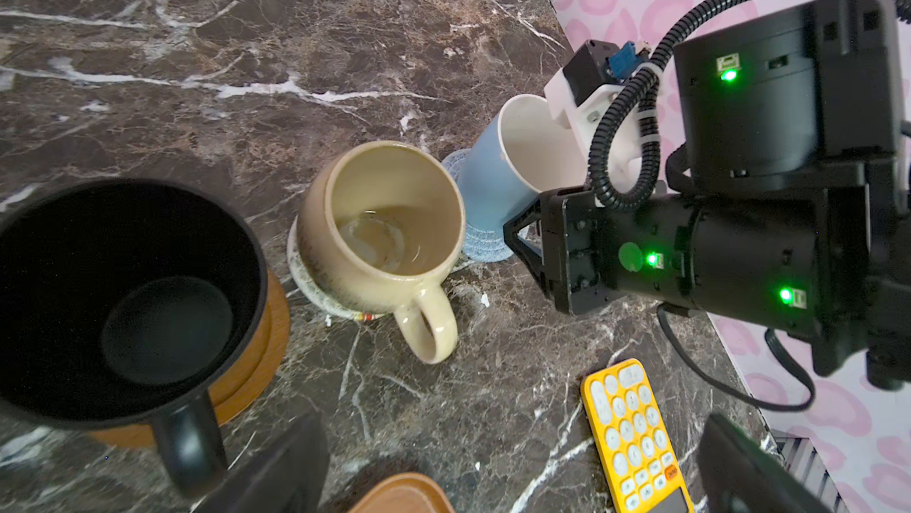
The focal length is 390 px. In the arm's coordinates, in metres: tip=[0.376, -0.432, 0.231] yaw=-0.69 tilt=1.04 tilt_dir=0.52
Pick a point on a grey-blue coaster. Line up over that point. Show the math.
Grey-blue coaster: at (483, 246)
Spot straight below the gripper: (334, 433)
Gap right in the picture ≈ 0.099 m
Gap up in the picture ≈ 0.140 m
Picture right, in the arm's axes = (cos(yaw), sin(yaw)) = (cos(-0.69), sin(-0.69)) = (0.771, -0.637)
Picture up, in the arm's axes = (-sin(yaw), cos(yaw)) = (0.637, 0.771)
Move = gap right · picture right + gap up · picture up = 0.099 · (0.771, -0.637) + 0.140 · (0.637, 0.771) = (0.166, 0.045) m
Target = tip + move = (0.376, -0.432) + (0.166, 0.045) = (0.542, -0.387) m
Distance to move = √(0.166² + 0.045²) = 0.172 m
Lined up before moving (within 0.02 m)? 0.172 ≥ 0.02, so no
